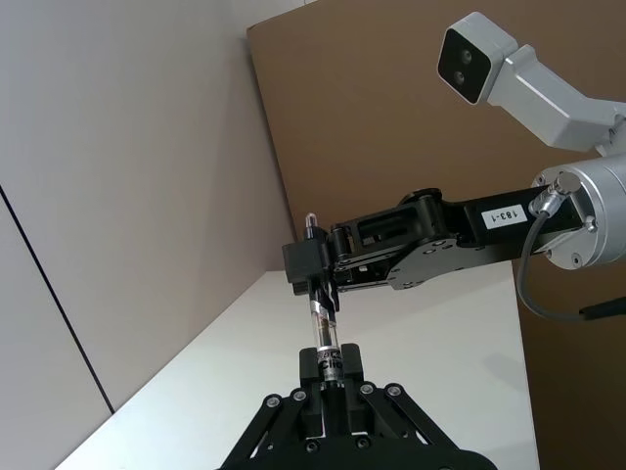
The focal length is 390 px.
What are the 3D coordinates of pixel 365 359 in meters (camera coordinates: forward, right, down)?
(0.520, 0.068, 0.177)

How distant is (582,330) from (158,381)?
764mm

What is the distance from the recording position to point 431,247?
0.167 meters

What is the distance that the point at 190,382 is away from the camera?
0.544 m

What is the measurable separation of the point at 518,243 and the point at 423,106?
0.591 metres

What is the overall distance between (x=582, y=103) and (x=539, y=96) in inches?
0.91

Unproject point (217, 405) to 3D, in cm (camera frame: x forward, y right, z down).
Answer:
(48.3, -12.3, 22.3)

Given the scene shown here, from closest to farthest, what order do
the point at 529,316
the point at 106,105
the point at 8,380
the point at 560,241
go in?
the point at 560,241
the point at 8,380
the point at 106,105
the point at 529,316

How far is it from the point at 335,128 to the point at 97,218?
484 mm

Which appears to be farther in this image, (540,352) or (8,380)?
(540,352)

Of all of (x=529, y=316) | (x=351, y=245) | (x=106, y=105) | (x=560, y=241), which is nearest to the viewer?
(x=351, y=245)

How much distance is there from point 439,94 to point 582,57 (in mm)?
217

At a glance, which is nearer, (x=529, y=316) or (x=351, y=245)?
(x=351, y=245)

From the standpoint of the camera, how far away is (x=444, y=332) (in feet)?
1.758

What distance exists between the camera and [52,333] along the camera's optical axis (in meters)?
0.458

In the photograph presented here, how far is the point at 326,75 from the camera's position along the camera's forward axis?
0.769 m

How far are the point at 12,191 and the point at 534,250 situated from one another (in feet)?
1.687

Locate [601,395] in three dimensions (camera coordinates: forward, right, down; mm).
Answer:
(766, 574, 333)

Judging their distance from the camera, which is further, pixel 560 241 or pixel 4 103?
pixel 4 103

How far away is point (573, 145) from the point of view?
0.230 meters

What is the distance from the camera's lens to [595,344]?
733 mm

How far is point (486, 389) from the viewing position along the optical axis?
421 mm

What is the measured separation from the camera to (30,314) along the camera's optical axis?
439mm
